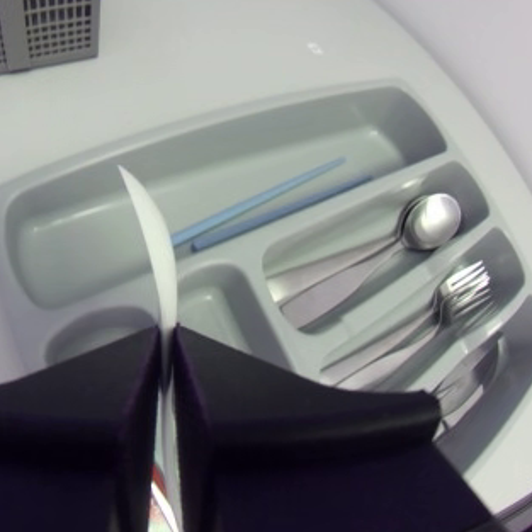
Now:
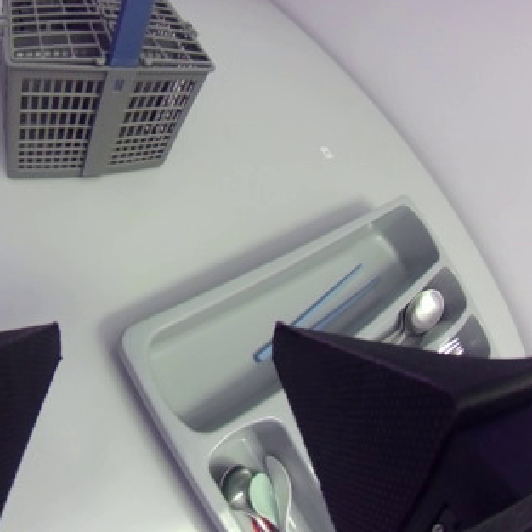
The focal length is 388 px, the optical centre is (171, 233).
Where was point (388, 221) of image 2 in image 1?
[381, 110]
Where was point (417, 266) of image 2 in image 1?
[418, 160]
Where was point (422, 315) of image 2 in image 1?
[429, 225]
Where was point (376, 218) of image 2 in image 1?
[352, 95]
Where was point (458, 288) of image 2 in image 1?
[475, 190]
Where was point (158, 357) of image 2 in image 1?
[36, 232]
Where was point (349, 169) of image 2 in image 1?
[343, 65]
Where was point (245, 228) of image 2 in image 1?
[184, 110]
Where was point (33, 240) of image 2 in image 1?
out of view
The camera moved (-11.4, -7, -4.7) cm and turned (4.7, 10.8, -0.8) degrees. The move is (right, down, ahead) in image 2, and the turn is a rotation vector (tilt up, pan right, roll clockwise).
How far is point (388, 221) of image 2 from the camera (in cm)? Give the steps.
In image 1: (381, 110)
Lens distortion: too large to triangulate
Depth by eye: about 38.3 cm
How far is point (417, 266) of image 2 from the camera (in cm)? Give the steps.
In image 1: (418, 160)
Lens distortion: too large to triangulate
Depth by eye: about 37.5 cm
